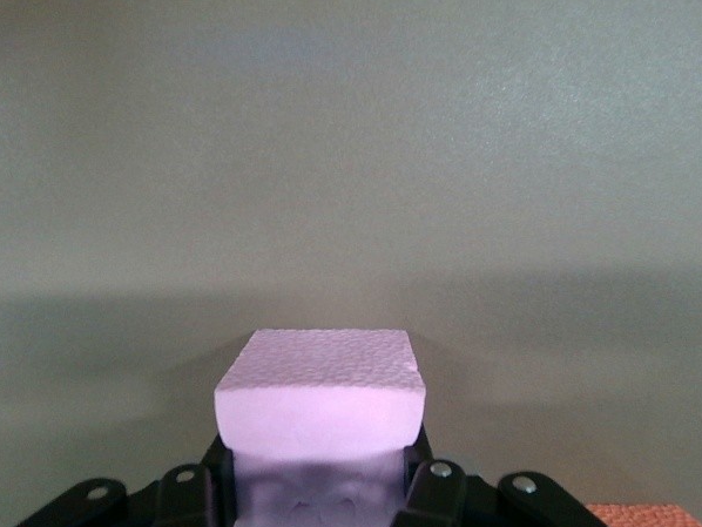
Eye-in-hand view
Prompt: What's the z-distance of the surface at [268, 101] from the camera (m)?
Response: 0.174 metres

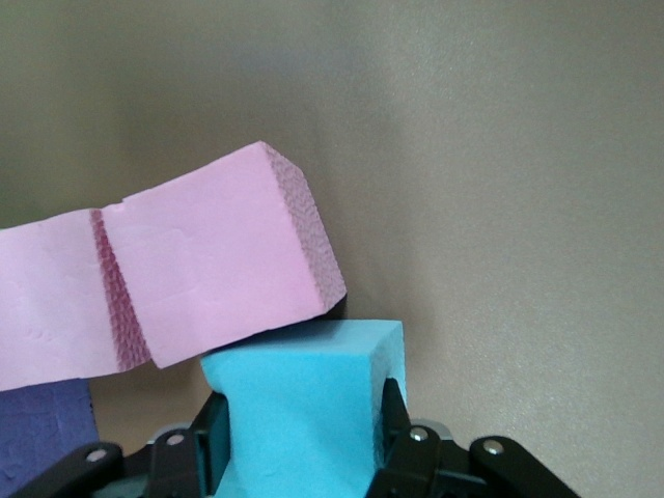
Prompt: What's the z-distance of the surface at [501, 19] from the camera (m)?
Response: 0.174 metres

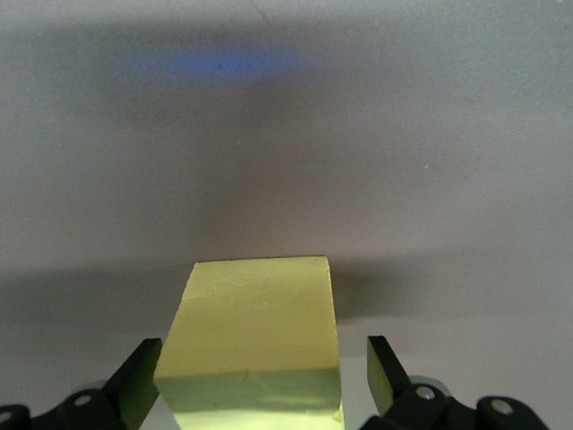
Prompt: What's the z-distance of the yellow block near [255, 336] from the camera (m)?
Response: 0.120 metres

